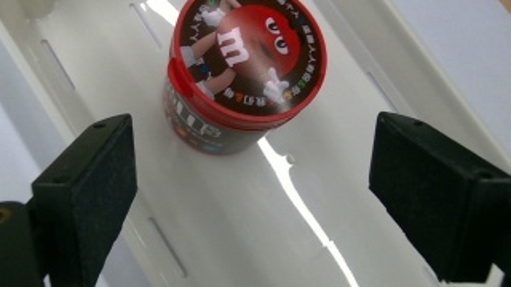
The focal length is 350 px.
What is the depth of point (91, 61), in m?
0.200
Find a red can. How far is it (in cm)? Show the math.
Pixel: (246, 61)
Edges: (171, 55), (321, 80)
Size in the image = √((321 − 171)² + (80 − 55)²) = 152 px
Actual size ≈ 6.1 cm
Depth = focal length × actual size / size in the image = 350 × 6.1 / 152 = 14.0 cm
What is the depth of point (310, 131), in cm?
22.1
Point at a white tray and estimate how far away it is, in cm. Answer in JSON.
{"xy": [246, 230], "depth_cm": 19.4}
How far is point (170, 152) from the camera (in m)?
0.196
